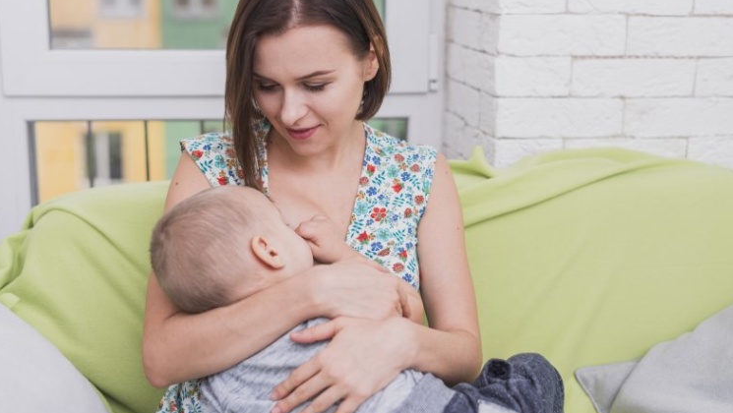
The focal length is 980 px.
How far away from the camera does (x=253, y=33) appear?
153cm

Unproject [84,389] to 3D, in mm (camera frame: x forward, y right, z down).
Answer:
(1625, -468, 304)

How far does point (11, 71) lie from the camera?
2406mm

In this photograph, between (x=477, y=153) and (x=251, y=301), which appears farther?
(x=477, y=153)

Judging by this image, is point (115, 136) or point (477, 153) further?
point (115, 136)

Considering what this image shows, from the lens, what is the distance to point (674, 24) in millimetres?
2336

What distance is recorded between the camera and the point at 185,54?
8.12 ft

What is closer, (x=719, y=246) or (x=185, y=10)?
(x=719, y=246)

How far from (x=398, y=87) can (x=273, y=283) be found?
4.05 feet

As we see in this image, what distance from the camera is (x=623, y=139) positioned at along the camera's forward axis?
2377mm

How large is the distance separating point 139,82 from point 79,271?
0.76 metres

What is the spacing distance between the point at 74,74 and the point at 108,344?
89cm

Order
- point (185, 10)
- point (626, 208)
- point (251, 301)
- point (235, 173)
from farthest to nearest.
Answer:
point (185, 10)
point (626, 208)
point (235, 173)
point (251, 301)

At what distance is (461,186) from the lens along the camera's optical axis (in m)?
2.06

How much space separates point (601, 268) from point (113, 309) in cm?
97

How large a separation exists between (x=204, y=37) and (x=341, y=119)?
102 centimetres

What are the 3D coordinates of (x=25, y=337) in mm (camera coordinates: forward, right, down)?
(1585, -552, 212)

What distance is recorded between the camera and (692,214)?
6.80 ft

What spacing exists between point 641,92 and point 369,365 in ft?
4.13

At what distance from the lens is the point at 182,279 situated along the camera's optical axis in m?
1.40

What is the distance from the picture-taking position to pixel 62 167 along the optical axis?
8.60 ft

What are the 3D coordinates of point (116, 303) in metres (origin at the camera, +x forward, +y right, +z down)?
(1.84, -0.47, 0.18)

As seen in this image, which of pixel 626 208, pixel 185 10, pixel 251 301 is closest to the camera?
pixel 251 301
